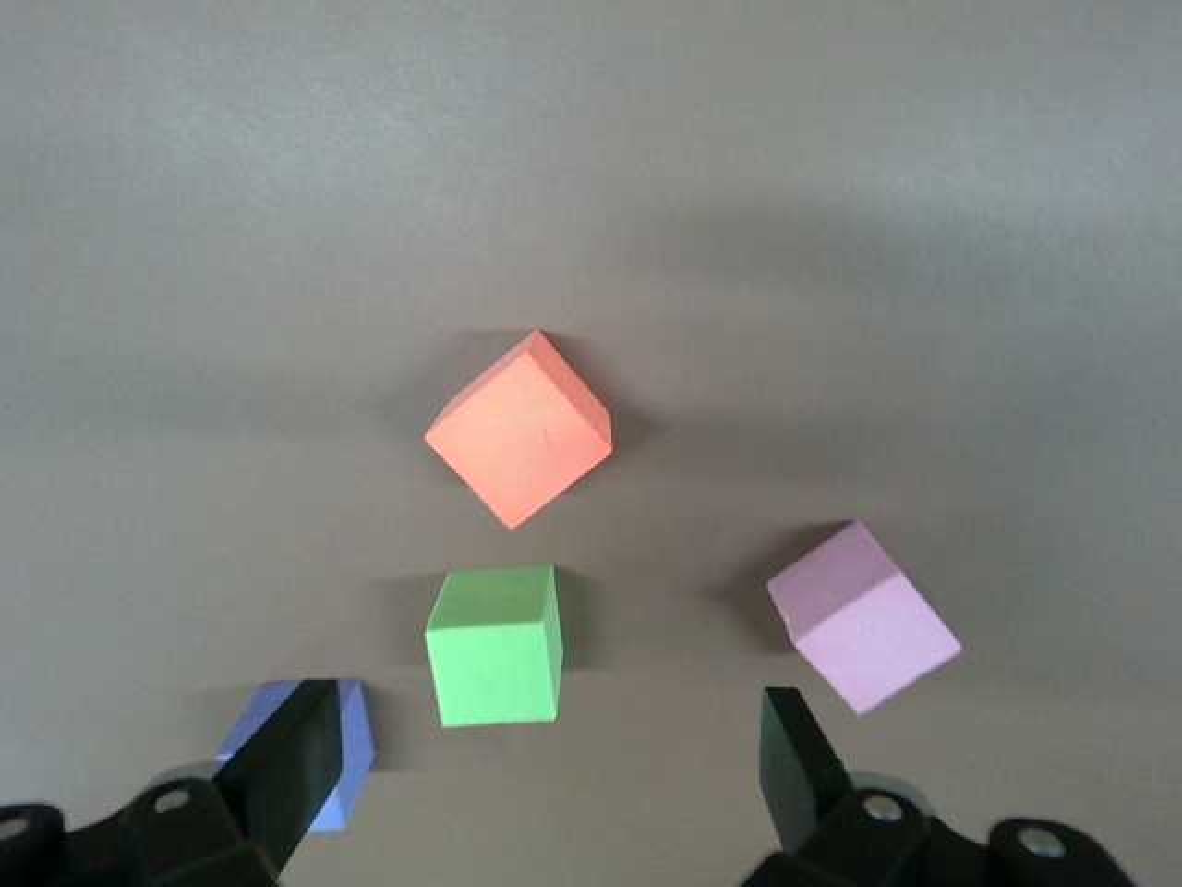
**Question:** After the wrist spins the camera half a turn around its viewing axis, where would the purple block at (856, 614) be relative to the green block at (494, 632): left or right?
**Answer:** left

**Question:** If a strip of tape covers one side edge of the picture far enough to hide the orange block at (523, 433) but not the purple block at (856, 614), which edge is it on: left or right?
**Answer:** left

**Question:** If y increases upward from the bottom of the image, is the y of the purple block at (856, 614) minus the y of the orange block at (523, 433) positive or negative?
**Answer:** negative

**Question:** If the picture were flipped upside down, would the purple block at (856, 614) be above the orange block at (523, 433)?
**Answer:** yes

